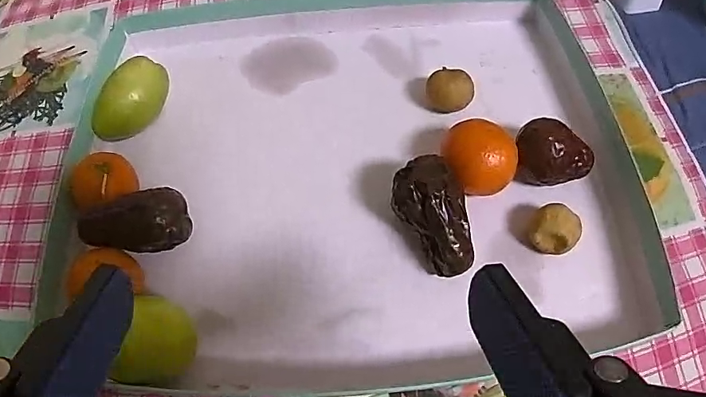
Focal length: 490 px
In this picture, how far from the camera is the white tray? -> 10.9 in
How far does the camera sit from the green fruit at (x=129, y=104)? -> 10.1 in
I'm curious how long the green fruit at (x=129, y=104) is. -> 2.0 in
